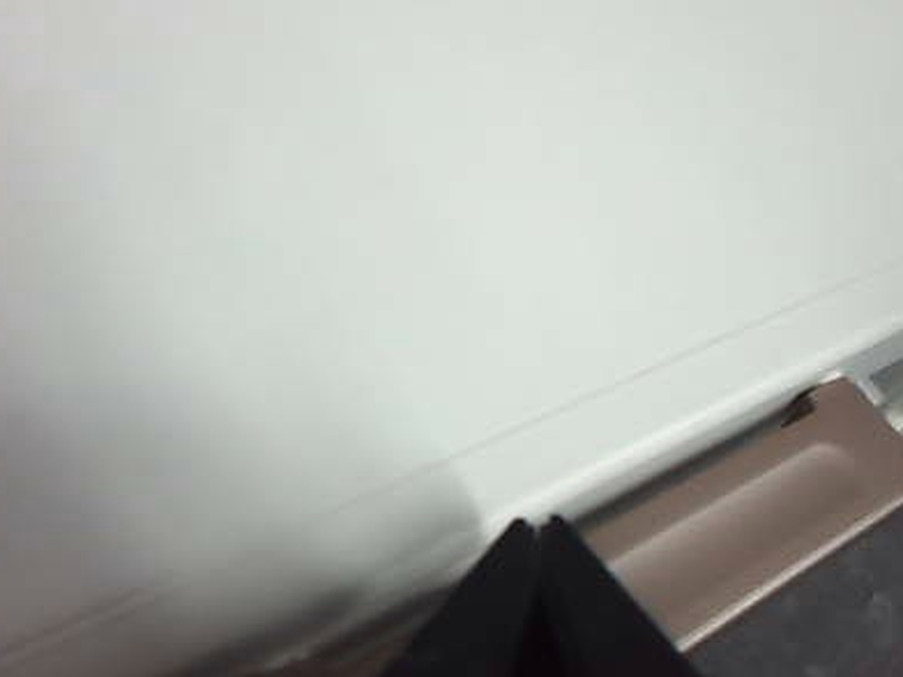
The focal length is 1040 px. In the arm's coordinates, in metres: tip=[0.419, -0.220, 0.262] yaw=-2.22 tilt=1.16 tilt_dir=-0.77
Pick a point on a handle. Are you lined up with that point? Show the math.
Handle: at (777, 512)
Spot straight below the gripper: (489, 655)
Error right in the image ≈ 0.054 m
Error up in the image ≈ 0.038 m
Image right, in the arm's axes = (cos(yaw), sin(yaw)) = (cos(-2.22), sin(-2.22)) = (-0.605, -0.797)
Image up, in the arm's axes = (-sin(yaw), cos(yaw)) = (0.797, -0.605)
Move = error right × image right + error up × image up = 0.054 × (-0.605, -0.797) + 0.038 × (0.797, -0.605) = (-0.002, -0.066) m
Target = tip + move = (0.419, -0.220) + (-0.002, -0.066) = (0.417, -0.286) m
Length of the move = √((-0.002)² + (-0.066)²) = 0.066 m
Lined up (within 0.02 m)? 0.066 ≥ 0.02, so no
